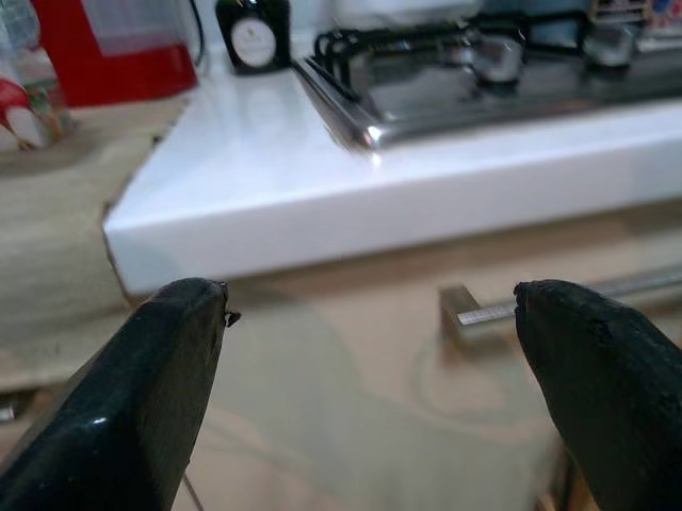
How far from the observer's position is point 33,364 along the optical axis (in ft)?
0.634

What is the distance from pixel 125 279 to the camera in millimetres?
191

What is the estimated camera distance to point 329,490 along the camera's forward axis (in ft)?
1.047

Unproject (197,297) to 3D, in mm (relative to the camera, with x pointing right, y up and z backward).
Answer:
(-27, -9, -83)

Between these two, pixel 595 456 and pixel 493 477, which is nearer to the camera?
pixel 595 456

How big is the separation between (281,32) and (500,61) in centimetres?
38.4

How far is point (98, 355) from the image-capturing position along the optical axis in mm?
65

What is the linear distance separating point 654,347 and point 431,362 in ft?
0.701

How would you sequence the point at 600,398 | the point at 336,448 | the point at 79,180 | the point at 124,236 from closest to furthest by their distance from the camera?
the point at 600,398 → the point at 124,236 → the point at 79,180 → the point at 336,448

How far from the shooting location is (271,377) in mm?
256

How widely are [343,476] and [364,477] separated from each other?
0.055 ft

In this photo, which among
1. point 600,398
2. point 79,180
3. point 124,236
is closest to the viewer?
point 600,398

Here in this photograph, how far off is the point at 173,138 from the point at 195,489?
0.241 metres

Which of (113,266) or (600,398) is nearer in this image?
(600,398)

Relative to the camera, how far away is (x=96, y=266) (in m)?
0.181

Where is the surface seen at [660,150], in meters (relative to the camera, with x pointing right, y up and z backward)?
(0.158, 0.049, -0.211)

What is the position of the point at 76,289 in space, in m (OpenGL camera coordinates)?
(-0.111, -0.017, -0.182)

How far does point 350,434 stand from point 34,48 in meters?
0.357

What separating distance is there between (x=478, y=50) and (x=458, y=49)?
0.130 metres

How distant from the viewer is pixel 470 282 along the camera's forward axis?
24.2 cm

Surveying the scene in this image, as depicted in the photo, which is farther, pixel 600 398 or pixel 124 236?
pixel 124 236

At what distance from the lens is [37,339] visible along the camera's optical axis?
188mm

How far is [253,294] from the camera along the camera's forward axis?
223mm
